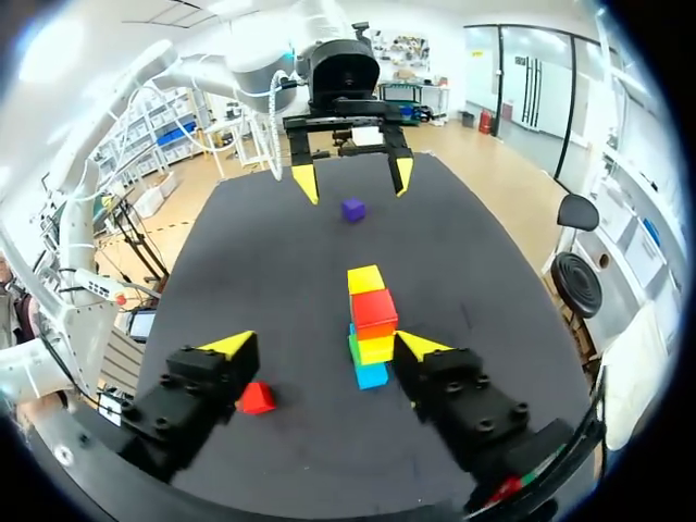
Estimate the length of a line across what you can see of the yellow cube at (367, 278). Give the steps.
Physical size ≈ 3.2 cm
Edge pixels: (348, 282), (380, 276)
Size in pixels = sqrt((380 - 348)^2 + (282 - 276)^2) = 33 px
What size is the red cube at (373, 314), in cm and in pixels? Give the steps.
Physical size ≈ 3.2 cm
Edge pixels: (352, 318), (395, 310)
Size in pixels = sqrt((395 - 352)^2 + (318 - 310)^2) = 44 px
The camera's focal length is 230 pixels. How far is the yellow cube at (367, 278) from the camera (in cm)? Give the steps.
Depth = focal length * physical size / size in pixels = 230 * 3.2 / 33 = 22.3 cm
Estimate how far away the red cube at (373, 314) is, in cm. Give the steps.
Depth = focal length * physical size / size in pixels = 230 * 3.2 / 44 = 16.7 cm
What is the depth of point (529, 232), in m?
1.39
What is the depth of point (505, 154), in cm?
247.5
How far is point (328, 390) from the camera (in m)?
0.22
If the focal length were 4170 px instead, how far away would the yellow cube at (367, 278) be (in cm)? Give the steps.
Depth = focal length * physical size / size in pixels = 4170 * 3.2 / 33 = 404.4 cm
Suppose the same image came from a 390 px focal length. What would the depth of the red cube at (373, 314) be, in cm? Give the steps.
Depth = focal length * physical size / size in pixels = 390 * 3.2 / 44 = 28.4 cm
